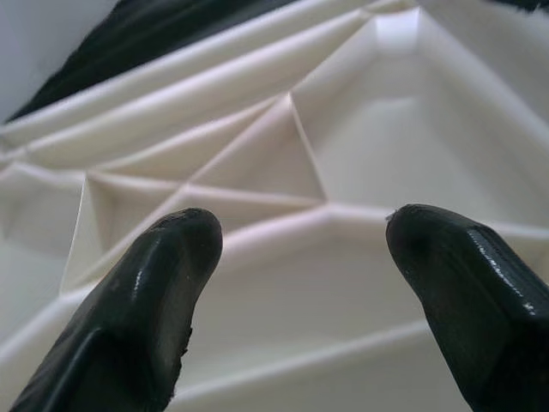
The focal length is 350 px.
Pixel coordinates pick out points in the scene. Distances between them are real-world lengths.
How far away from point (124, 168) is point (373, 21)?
220 mm

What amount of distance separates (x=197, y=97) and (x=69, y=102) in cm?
13.5

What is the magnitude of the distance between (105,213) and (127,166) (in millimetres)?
43

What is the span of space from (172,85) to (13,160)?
16.3 centimetres

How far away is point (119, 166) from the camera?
0.27 meters

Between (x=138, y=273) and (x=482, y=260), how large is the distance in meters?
0.06

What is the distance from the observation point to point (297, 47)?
0.27 meters

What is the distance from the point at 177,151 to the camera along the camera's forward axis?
10.31 inches

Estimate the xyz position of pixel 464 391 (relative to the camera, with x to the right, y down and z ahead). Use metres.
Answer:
(0.037, 0.037, 0.070)

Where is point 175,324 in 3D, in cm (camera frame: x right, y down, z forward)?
(-2.0, 2.3, 6.9)

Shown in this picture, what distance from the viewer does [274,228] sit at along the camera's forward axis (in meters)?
0.18

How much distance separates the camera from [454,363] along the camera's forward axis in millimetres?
73

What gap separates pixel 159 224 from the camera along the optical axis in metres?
0.08

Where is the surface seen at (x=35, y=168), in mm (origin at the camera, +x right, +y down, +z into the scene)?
(-211, -34, 303)

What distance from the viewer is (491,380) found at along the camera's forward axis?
0.06 m

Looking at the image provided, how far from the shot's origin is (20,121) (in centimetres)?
33.3

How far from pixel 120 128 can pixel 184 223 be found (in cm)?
25.0

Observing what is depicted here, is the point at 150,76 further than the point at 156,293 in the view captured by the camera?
Yes

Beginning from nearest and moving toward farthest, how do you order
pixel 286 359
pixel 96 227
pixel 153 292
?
pixel 153 292
pixel 286 359
pixel 96 227

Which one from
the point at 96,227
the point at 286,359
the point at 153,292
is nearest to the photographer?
the point at 153,292

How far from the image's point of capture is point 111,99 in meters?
0.31

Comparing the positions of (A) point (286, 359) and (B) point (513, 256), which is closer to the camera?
(B) point (513, 256)

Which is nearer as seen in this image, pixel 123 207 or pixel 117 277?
pixel 117 277
